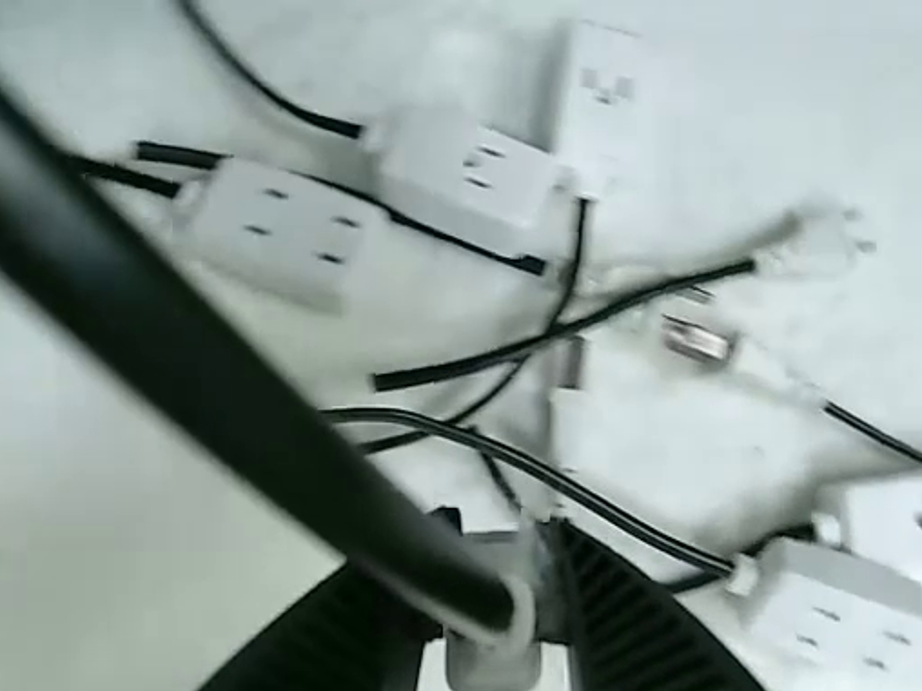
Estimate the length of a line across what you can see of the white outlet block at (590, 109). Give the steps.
Real size: about 2.6 cm
Endpoints: (558, 104), (640, 118)
Size in pixels = sqrt((640 - 558)^2 + (118 - 104)^2) = 83 px
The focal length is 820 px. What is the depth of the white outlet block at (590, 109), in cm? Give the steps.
Distance = focal length * real size / size in pixels = 820 * 2.6 / 83 = 25.7 cm
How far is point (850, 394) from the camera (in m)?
0.27
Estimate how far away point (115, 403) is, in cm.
23.0
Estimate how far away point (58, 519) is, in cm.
22.2
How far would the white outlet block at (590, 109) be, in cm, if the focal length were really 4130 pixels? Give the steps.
Distance = focal length * real size / size in pixels = 4130 * 2.6 / 83 = 129.4 cm
